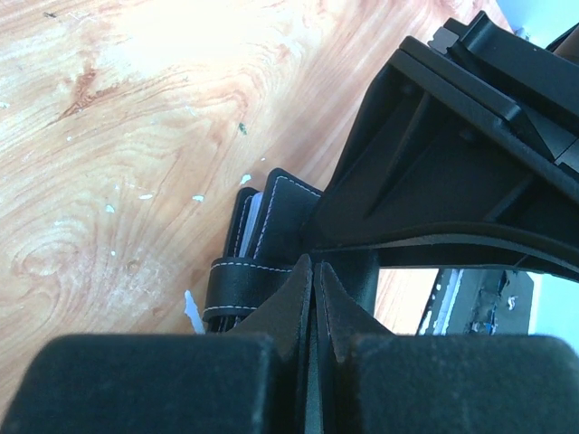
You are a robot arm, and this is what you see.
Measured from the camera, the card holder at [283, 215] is 6.4 in away.
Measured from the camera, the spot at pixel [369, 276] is 7.0 in away.
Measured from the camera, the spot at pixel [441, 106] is 4.6 in away.
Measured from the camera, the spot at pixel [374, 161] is 5.5 in away.
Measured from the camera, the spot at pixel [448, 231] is 4.2 in away.
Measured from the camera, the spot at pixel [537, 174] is 3.5 in away.
